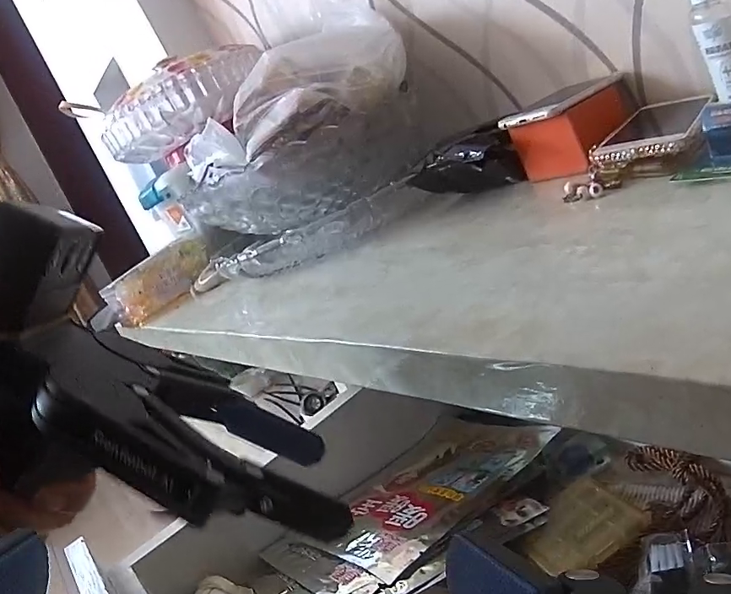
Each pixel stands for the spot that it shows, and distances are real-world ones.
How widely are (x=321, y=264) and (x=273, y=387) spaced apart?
224 millimetres

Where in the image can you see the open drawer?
(119, 588)

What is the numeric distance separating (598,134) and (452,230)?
0.494 feet

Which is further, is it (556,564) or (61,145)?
(61,145)

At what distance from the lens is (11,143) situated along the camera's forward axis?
7.408 ft

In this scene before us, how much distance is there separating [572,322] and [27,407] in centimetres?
23.8

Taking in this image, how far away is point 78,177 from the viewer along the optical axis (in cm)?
220.7

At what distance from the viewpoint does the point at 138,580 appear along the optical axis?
0.34 m

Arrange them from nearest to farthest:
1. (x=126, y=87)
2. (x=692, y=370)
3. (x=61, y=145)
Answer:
(x=692, y=370), (x=126, y=87), (x=61, y=145)

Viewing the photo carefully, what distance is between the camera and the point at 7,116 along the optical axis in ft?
7.31

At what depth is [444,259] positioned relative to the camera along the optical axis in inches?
16.65

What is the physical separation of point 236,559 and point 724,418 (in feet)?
1.03

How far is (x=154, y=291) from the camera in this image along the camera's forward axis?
0.79 m

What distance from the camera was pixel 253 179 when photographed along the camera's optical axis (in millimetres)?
592

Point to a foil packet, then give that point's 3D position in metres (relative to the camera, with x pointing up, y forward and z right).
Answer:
(338, 577), at (-0.154, 0.324, -0.011)

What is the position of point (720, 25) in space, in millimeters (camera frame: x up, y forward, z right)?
(206, 383, 268)

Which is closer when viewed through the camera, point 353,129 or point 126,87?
point 353,129

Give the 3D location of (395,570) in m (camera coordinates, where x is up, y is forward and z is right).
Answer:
(-0.143, 0.311, 0.019)

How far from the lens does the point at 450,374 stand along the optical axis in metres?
0.29
